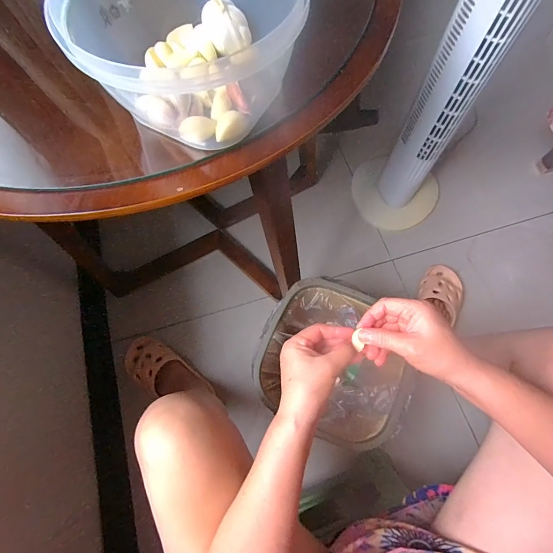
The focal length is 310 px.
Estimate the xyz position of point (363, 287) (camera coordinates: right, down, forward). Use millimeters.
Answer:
(241, 32, 858)

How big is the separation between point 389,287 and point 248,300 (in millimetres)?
385

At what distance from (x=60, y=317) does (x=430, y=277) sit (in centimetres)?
88.0

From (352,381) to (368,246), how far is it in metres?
0.414

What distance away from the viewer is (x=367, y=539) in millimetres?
372

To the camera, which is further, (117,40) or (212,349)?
(212,349)

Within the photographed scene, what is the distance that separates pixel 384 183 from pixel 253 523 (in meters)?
0.813

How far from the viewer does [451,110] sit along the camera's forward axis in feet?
1.858

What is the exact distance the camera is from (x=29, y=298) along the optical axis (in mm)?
615

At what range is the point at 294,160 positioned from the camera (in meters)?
0.861

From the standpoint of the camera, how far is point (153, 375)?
0.702 meters

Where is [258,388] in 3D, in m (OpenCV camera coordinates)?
(-0.027, 0.175, 0.483)

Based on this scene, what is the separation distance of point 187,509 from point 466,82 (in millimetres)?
705

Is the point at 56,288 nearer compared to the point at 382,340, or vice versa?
the point at 382,340

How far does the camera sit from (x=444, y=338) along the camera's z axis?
298mm

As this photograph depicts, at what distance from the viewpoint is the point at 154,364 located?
714mm

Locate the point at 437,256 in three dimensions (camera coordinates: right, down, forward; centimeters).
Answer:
(44.5, -5.7, 85.7)

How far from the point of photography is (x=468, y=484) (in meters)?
0.385

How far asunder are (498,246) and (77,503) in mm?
1179

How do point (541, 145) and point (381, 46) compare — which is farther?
point (541, 145)

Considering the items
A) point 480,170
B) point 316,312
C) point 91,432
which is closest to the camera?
point 316,312

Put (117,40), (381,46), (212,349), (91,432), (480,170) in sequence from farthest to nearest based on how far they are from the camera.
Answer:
1. (480,170)
2. (212,349)
3. (91,432)
4. (381,46)
5. (117,40)

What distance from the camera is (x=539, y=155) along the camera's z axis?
3.091ft
